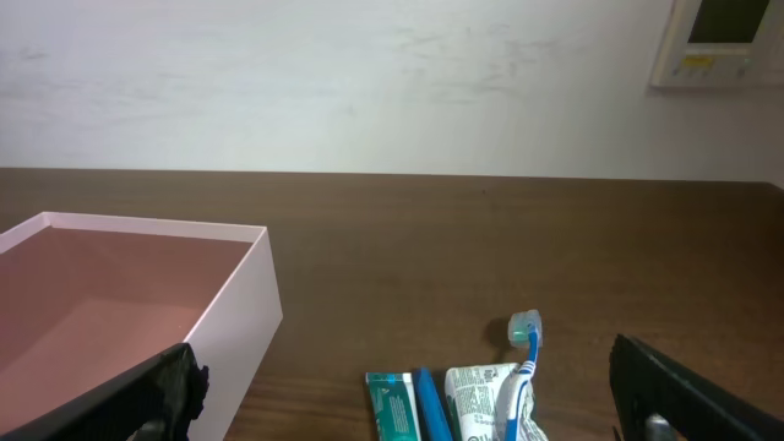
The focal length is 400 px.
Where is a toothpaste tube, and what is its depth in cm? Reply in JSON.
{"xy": [390, 386], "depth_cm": 27.6}
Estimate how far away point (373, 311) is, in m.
0.357
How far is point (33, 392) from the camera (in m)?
0.282
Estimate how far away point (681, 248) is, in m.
0.448
